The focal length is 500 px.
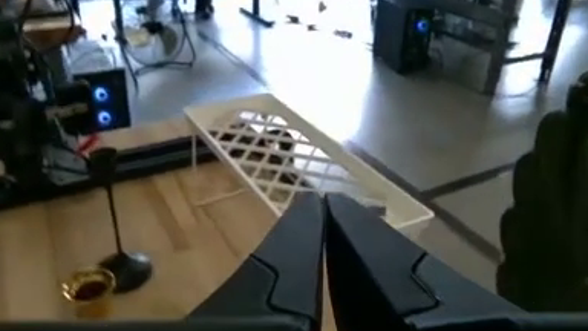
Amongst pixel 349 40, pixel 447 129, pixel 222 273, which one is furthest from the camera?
pixel 349 40

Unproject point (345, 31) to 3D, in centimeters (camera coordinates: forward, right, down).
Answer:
(435.2, 45.2, -119.0)

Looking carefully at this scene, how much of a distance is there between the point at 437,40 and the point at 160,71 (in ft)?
6.753

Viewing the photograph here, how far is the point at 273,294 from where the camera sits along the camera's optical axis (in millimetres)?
65

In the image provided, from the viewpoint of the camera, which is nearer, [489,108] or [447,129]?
[447,129]

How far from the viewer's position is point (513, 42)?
11.435ft

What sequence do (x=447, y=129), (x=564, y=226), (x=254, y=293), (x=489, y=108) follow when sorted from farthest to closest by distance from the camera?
1. (x=489, y=108)
2. (x=447, y=129)
3. (x=564, y=226)
4. (x=254, y=293)

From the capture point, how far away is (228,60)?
3.811 metres

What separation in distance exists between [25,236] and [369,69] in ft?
10.877

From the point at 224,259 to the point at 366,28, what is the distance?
4005 mm

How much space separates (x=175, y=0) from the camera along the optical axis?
414.3cm

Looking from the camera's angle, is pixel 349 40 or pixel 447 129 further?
pixel 349 40

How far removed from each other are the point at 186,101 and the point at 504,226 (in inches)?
118.24

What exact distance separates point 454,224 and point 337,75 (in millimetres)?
1775

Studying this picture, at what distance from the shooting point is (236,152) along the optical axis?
2.162 ft

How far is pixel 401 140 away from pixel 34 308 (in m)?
2.377

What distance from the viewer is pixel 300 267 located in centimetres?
7.2

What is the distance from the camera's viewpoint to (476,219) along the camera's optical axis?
2.139 m

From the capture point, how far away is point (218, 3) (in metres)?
5.034

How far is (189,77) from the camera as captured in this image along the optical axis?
137.36 inches

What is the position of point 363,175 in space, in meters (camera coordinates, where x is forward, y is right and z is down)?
(0.550, 0.076, 0.010)

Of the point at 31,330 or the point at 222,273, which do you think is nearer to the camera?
the point at 31,330

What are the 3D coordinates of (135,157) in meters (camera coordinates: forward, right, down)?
(0.838, -0.268, -0.015)
